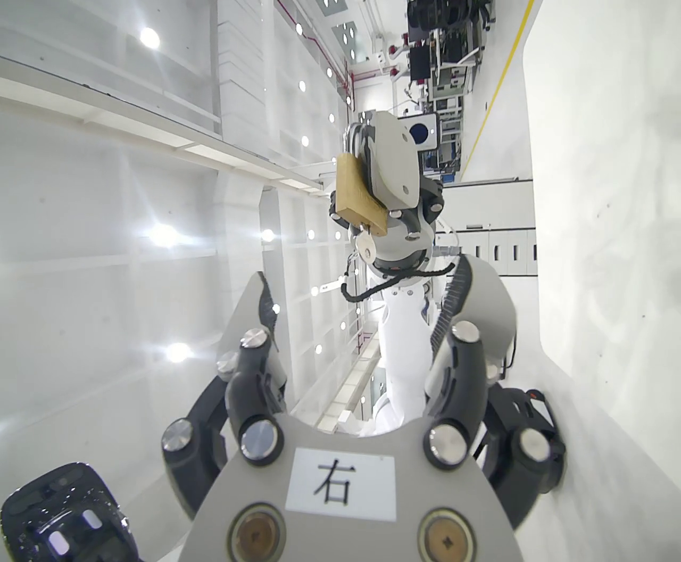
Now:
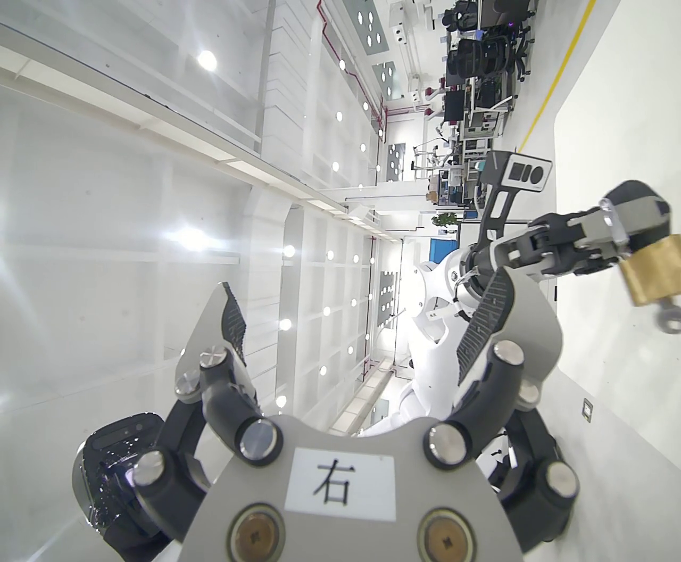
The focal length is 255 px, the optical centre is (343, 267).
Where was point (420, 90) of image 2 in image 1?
[385, 50]
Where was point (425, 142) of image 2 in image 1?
[395, 106]
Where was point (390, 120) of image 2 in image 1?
[357, 86]
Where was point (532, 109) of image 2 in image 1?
[502, 59]
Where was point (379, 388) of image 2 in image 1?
[375, 357]
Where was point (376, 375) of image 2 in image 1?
[371, 346]
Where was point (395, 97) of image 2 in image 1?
[360, 60]
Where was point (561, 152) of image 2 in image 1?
[528, 93]
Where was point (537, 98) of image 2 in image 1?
[503, 48]
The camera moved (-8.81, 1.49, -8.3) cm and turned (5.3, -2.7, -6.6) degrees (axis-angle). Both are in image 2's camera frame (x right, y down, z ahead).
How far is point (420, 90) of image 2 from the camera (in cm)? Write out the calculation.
Match in image 1: (385, 50)
Lens distortion: too large to triangulate
Depth by eye ≈ 615.0 cm
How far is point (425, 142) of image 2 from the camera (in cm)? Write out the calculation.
Match in image 1: (395, 106)
Lens distortion: small
With the camera's turn undone = (395, 106) rotated by (-5.3, 2.7, 6.6) degrees = (421, 143)
Parallax in x = 421 - 425 = -4 px, too small to triangulate
Depth by eye ≈ 622.5 cm
